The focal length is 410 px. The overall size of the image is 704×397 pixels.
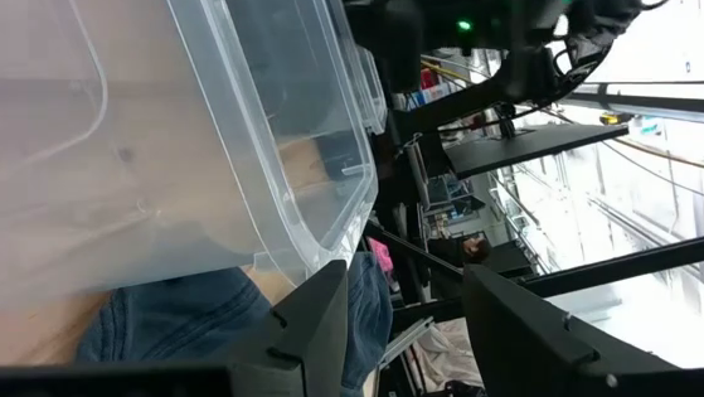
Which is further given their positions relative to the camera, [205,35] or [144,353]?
[144,353]

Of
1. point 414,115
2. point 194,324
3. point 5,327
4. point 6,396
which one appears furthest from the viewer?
point 414,115

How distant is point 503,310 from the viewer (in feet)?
0.260

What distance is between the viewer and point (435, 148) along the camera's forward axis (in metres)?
1.231

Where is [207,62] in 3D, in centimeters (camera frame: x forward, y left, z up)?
(9.5, 3.3, 3.1)

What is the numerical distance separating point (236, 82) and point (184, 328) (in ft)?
0.567

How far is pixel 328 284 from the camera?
88 mm

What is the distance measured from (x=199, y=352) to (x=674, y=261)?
0.772 metres

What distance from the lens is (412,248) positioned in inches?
31.58

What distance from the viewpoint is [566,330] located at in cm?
6.6

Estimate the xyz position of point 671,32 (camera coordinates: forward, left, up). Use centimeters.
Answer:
(272.6, -223.3, 116.1)

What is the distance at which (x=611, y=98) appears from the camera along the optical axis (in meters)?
2.819

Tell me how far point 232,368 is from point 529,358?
56 mm

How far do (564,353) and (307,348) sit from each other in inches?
1.55

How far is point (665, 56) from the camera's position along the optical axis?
281.5 centimetres

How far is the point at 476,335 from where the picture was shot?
0.092m

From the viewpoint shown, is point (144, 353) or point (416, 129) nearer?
point (144, 353)

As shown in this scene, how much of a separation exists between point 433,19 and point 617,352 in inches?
13.48

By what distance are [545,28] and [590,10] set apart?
0.033 metres

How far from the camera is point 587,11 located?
1.036 feet

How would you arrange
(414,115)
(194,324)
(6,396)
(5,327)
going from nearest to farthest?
(6,396) → (5,327) → (194,324) → (414,115)

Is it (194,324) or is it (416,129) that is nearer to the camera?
(194,324)

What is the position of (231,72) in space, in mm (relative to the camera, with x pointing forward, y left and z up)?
(96, 28, 29)
